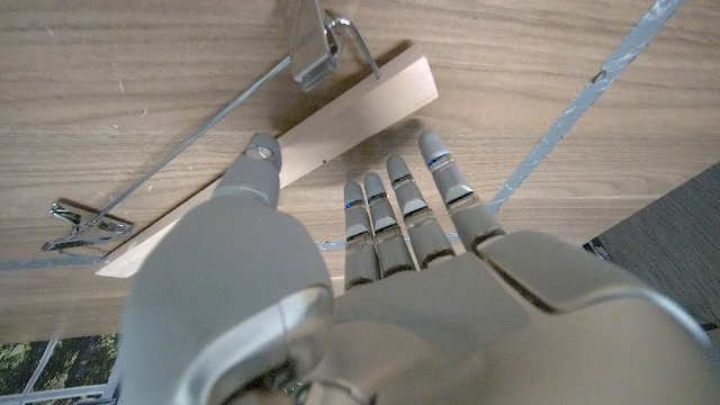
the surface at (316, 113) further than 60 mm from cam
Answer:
Yes.
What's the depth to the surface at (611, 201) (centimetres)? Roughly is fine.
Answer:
30 cm.
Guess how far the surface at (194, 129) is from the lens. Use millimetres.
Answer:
162 mm.
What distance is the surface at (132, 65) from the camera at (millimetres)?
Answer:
130 mm.
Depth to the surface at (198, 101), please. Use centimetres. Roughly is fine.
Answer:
15 cm.
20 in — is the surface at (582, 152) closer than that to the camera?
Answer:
Yes.
